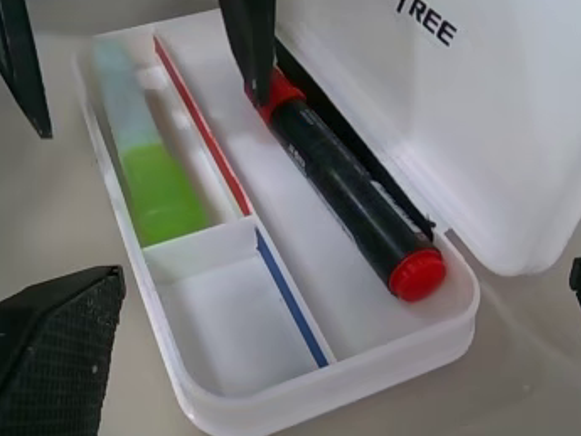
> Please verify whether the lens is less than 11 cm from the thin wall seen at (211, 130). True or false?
false
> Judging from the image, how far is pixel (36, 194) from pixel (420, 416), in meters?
0.139
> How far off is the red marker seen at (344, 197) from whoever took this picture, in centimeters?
19.0
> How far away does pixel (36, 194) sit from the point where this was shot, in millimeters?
215
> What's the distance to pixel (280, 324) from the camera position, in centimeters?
17.4
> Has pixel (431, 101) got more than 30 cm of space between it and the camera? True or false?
false
